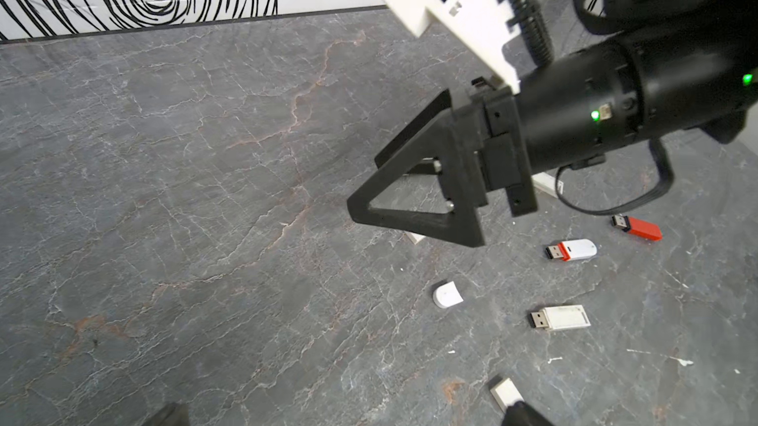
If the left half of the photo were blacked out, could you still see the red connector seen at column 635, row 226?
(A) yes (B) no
A
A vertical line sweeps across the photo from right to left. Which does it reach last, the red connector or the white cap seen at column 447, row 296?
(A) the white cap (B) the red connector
A
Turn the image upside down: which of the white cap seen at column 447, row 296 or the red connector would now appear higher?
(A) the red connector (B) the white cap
B
